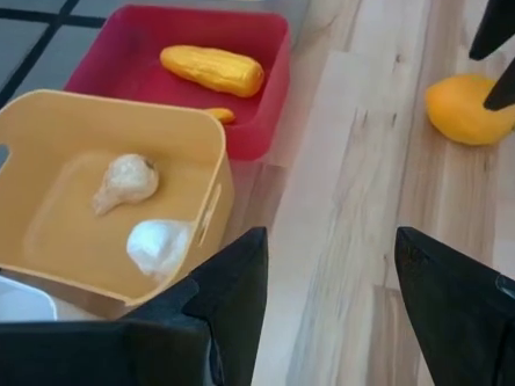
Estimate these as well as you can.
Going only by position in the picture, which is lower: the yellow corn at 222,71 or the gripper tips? The gripper tips are lower in the picture.
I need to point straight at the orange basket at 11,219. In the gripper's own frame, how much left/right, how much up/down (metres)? The gripper should go 0.257 m to the left and 0.085 m down.
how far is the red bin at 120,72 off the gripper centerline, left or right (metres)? Just about 0.197 m to the left.
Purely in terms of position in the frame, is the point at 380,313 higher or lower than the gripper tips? The point at 380,313 is lower in the frame.
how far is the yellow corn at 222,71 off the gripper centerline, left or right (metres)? Just about 0.083 m to the left.
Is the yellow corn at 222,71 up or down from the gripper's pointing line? To aim directly at the yellow corn at 222,71, the end effector must shift, in its own frame, up.
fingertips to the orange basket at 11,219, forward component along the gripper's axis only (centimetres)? The orange basket at 11,219: 19.2 cm.
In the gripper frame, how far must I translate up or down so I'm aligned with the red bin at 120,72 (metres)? The gripper's vertical error to the red bin at 120,72, expressed in its own frame, is 0.029 m up.
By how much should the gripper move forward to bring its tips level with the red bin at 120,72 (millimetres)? 310 mm ahead.
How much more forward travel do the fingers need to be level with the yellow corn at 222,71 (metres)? 0.276 m ahead.
